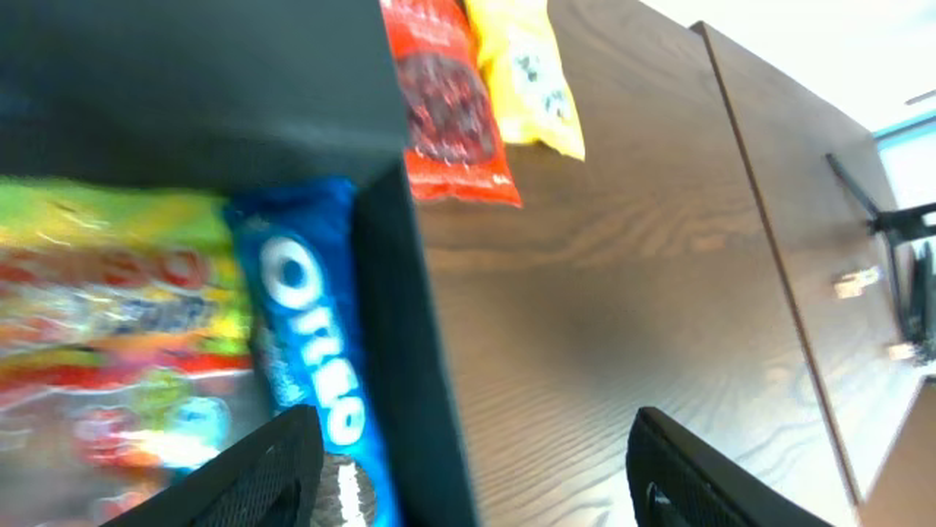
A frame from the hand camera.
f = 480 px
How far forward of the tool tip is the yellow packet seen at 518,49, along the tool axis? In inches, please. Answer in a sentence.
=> Along the gripper's pointing direction, the yellow packet seen at 518,49 lies ahead of the fingertips by 13.3 inches.
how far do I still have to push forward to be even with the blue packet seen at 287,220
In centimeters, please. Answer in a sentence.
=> The along-axis distance from the fingertips to the blue packet seen at 287,220 works out to 11.7 centimeters.
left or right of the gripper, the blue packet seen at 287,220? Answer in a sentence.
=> The blue packet seen at 287,220 lies to the gripper's left.
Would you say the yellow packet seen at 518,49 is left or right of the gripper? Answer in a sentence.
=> To center on the yellow packet seen at 518,49, the arm must translate right.
